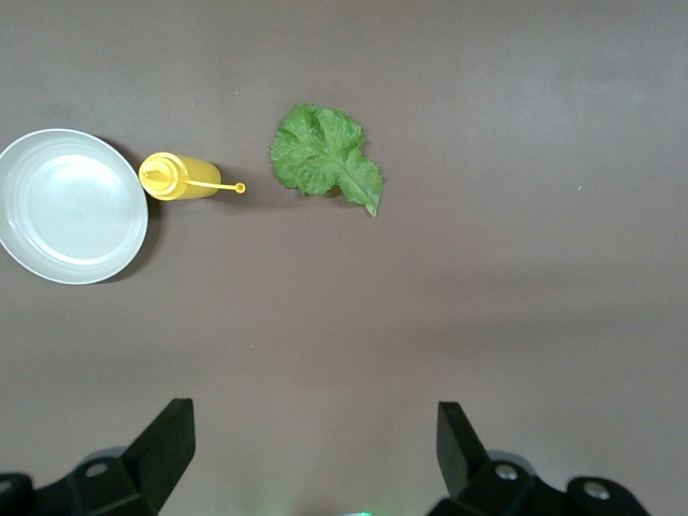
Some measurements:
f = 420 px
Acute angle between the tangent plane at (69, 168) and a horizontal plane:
2°
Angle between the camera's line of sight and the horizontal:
80°
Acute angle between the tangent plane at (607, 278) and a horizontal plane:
0°
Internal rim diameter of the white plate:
19 cm
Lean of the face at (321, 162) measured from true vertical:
76°
